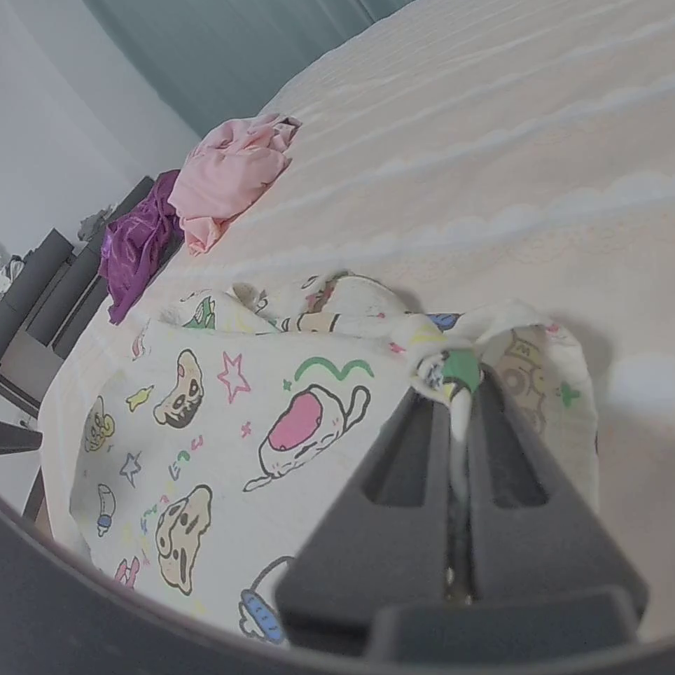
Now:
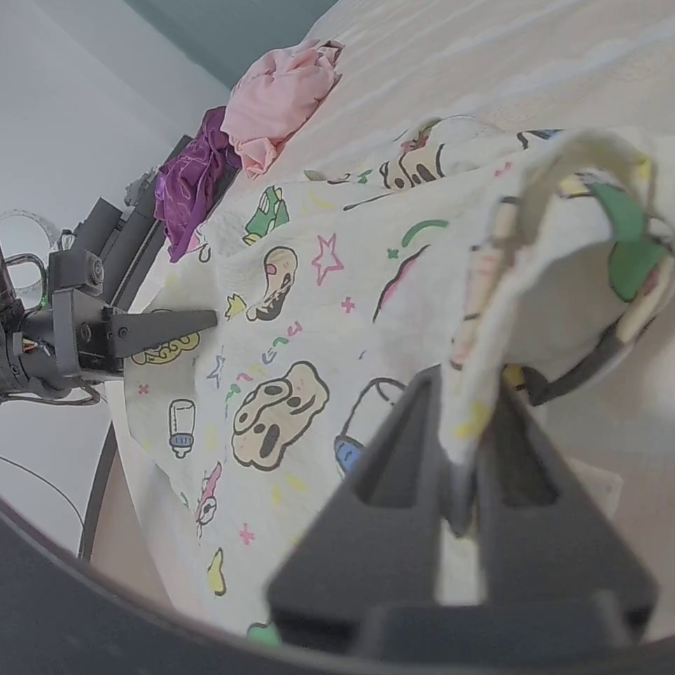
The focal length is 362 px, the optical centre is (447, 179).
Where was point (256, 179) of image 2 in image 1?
[197, 258]
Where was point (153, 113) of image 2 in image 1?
[117, 148]
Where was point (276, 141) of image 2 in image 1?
[221, 221]
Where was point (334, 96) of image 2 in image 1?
[280, 184]
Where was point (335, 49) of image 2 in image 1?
[292, 127]
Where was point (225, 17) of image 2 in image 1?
[199, 63]
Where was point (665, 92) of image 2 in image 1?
[556, 285]
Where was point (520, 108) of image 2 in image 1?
[426, 266]
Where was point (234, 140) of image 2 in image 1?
[180, 213]
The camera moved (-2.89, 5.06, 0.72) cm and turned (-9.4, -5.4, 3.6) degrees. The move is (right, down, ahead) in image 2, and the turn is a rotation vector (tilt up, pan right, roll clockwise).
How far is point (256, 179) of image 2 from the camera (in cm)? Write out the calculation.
In image 1: (197, 258)
Lens distortion: too large to triangulate
Depth ≈ 47.0 cm
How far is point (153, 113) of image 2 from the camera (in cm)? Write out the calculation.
In image 1: (117, 148)
Lens distortion: too large to triangulate
Depth ≈ 191.0 cm
